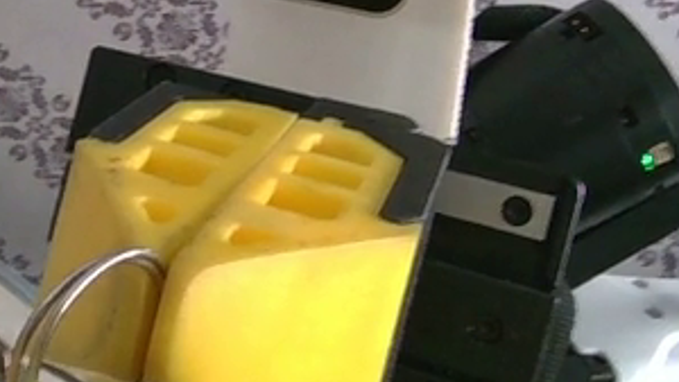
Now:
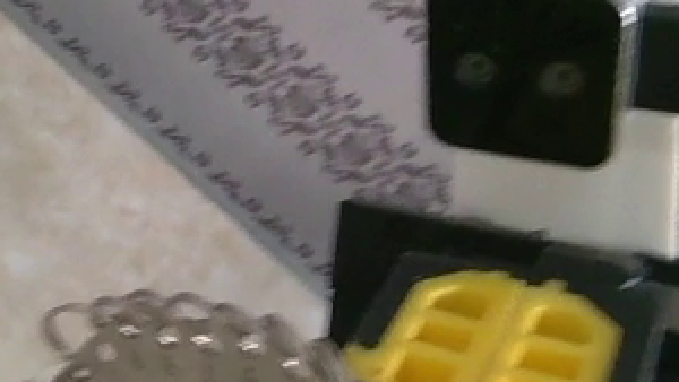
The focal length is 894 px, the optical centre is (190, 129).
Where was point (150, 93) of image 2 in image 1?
out of view
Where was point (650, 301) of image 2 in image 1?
moved
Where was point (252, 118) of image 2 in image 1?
out of view
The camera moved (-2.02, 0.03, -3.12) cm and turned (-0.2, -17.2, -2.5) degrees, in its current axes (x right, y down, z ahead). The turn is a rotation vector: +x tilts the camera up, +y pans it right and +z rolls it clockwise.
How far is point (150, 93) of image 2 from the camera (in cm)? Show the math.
Same point in image 1: out of view, so can't triangulate
Depth by eye ~ 78.8 cm
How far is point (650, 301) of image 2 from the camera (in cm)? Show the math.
Same point in image 1: it moved, so can't triangulate
Depth by eye ~ 17.1 cm
